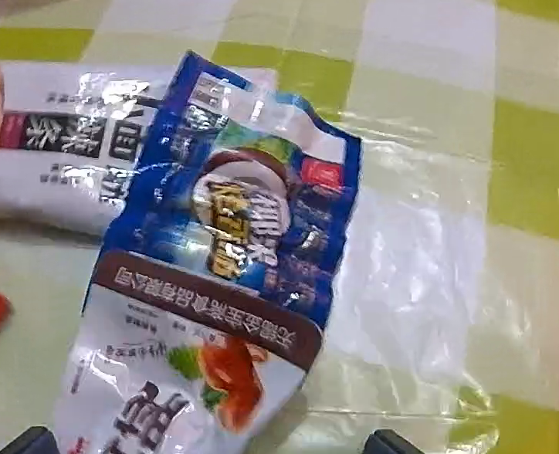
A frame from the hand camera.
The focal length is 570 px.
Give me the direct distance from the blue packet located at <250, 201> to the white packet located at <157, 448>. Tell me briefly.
They're about 7.5 centimeters apart.

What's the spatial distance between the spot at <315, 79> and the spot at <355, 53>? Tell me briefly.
roughly 2.2 centimeters

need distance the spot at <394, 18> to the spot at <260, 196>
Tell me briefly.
About 11.4 centimeters.

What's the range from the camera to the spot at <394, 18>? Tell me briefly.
Its depth is about 23.1 centimeters.

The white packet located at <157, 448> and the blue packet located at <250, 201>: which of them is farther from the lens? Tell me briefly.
The more distant is the blue packet.

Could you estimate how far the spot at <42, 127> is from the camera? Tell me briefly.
Depth: 18.2 centimeters.

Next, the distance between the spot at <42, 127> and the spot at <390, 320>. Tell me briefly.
About 13.0 centimeters apart.

